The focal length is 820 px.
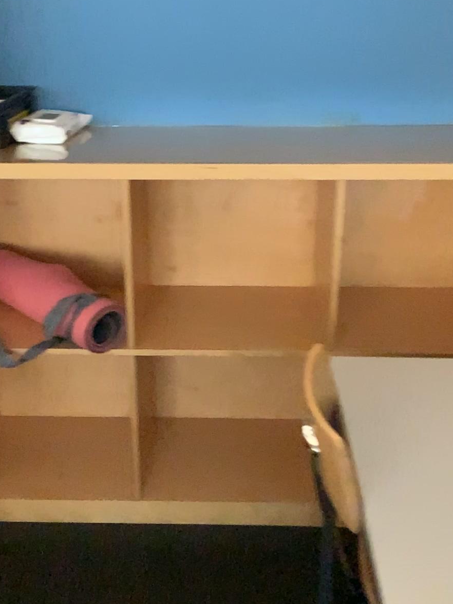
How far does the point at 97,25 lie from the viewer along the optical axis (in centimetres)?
227

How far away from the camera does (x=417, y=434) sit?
5.01 feet

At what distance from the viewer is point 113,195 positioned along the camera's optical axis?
238 cm

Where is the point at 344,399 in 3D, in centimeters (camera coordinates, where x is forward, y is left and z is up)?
(164, -23, -19)

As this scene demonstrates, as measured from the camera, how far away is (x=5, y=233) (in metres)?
2.52

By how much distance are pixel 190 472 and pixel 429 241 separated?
102 cm

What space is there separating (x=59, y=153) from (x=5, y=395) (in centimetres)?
100

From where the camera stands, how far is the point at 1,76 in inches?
92.0

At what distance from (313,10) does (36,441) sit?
156 cm

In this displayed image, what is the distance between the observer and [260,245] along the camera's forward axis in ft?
8.30

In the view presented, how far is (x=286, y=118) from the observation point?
93.3 inches

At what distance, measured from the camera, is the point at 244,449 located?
2620mm

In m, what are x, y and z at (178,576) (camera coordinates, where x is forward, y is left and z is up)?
(2.22, 0.13, -0.73)

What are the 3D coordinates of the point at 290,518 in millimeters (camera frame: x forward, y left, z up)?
(2378, -183, -618)

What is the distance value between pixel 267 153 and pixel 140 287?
1.82 ft

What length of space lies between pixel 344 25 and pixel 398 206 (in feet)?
1.85

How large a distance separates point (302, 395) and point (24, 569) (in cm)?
101

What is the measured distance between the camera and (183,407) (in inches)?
108
